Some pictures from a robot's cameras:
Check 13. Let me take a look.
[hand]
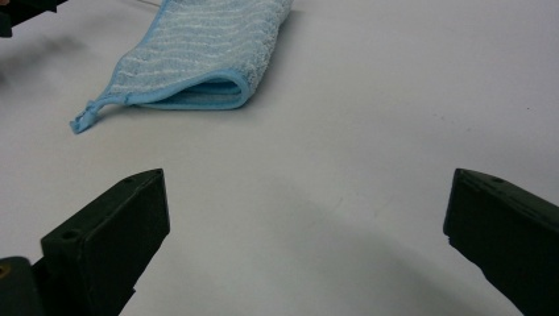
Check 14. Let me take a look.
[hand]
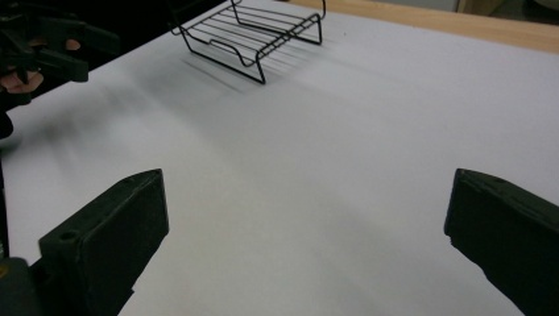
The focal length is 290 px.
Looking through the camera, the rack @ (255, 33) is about 0.47 metres away.
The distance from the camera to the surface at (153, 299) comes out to 0.20 metres.
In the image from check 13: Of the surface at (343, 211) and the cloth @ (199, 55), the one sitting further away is the cloth @ (199, 55).
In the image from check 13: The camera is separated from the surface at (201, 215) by 0.16 metres.
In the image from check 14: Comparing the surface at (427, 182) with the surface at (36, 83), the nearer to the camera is the surface at (427, 182).
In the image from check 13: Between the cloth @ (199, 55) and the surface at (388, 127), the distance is 0.16 metres.
